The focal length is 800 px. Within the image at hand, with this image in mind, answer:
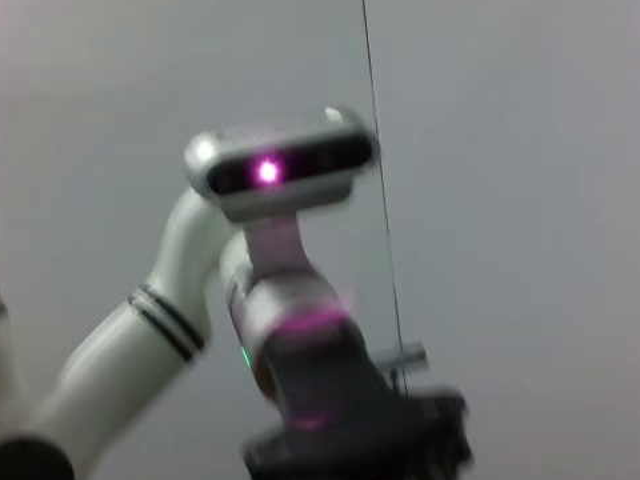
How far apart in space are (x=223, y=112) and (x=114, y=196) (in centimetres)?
14.2

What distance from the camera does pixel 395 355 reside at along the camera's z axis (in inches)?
31.65

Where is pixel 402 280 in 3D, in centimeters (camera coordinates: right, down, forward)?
(8.3, 4.1, 82.1)

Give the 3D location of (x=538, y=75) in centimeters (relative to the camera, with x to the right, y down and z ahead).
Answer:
(23.0, -17.4, 87.6)

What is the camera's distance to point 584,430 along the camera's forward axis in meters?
0.795

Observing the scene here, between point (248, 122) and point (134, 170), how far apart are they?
0.128 m

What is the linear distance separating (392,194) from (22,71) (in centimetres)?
40.0

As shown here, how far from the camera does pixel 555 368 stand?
0.808 metres

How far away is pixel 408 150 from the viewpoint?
84.9 centimetres

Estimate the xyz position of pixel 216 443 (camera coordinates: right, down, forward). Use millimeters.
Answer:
(-100, 198, 775)

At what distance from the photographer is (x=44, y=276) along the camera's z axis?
79.5 cm

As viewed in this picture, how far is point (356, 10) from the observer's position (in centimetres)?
87.2

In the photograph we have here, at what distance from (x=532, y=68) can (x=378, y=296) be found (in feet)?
0.973

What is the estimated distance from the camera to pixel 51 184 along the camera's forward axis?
2.667ft

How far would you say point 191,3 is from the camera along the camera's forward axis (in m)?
0.858

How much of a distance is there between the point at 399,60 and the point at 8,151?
0.413 metres

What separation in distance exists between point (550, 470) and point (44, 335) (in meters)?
0.509

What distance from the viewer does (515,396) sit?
80.0cm
